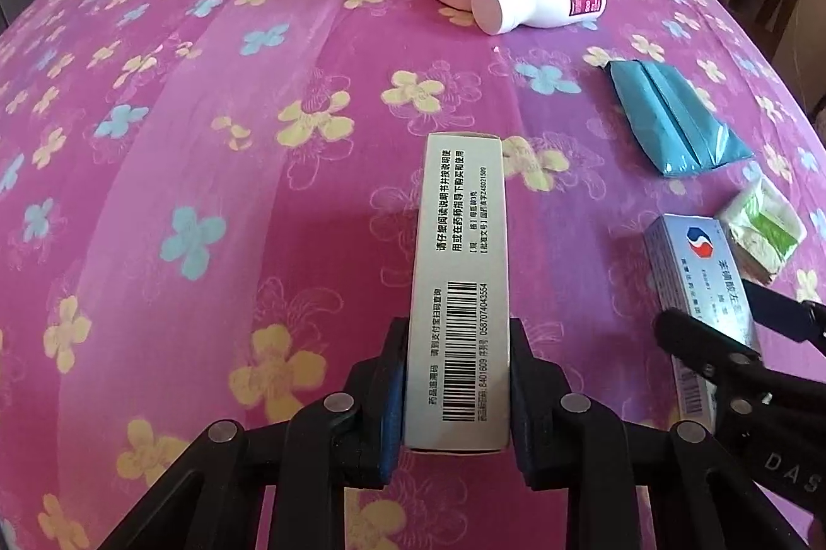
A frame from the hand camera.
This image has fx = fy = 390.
Which is the more distant of the pink flowered tablecloth seen at column 208, row 130 and the white medicine box seen at column 463, row 281?
(1) the pink flowered tablecloth
(2) the white medicine box
Answer:
(1)
Am I right that the white medicine box seen at column 463, row 281 is wider than 40 millimetres?
(1) No
(2) Yes
Answer:
(1)
How distant is the pink flowered tablecloth seen at column 208, row 130 from the white medicine box seen at column 463, row 281?
(1) 182 millimetres
(2) 260 millimetres
(3) 127 millimetres
Answer:
(1)
